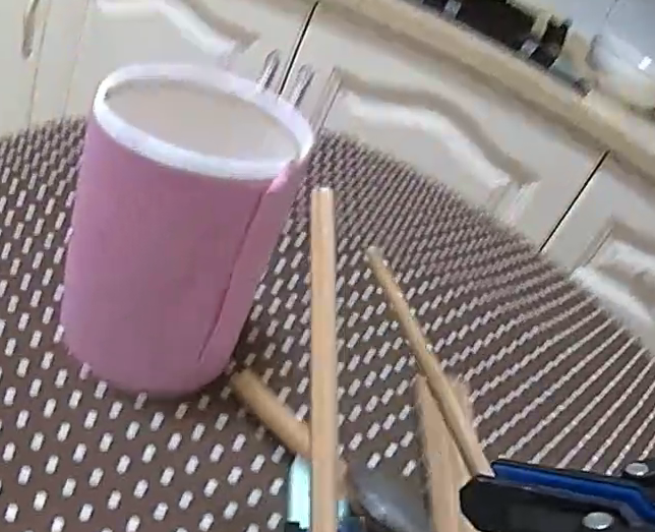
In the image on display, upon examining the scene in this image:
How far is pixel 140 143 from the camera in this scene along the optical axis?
0.19 m

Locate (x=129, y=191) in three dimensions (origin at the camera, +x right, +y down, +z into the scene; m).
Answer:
(-0.064, -0.026, 0.198)

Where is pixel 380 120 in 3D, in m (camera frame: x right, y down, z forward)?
(0.069, -0.191, 0.804)

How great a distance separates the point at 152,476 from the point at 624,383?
0.33 meters

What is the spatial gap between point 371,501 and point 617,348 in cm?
28.8

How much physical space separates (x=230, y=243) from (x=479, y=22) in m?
0.83

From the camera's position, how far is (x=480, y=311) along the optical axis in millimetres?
391

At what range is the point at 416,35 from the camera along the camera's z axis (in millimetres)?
733

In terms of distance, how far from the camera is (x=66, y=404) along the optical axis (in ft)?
0.74

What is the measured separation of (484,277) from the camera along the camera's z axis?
1.410ft

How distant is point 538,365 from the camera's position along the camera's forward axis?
14.64 inches

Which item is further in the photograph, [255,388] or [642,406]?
[642,406]

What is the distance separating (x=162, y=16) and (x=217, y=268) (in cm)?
71.8

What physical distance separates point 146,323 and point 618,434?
0.955 feet

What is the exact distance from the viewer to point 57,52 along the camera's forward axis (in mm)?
878

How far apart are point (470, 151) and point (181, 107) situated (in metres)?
0.60

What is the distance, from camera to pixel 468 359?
346 millimetres

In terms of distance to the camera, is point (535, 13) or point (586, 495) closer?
point (586, 495)

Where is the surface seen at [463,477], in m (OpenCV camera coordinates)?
(0.061, 0.092, 0.260)

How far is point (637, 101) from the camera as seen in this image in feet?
2.81

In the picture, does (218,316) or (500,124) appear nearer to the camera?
(218,316)

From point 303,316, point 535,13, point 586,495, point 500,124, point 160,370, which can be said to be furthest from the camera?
point 535,13

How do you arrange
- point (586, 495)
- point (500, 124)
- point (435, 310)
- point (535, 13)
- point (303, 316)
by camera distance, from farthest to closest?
point (535, 13) → point (500, 124) → point (435, 310) → point (303, 316) → point (586, 495)
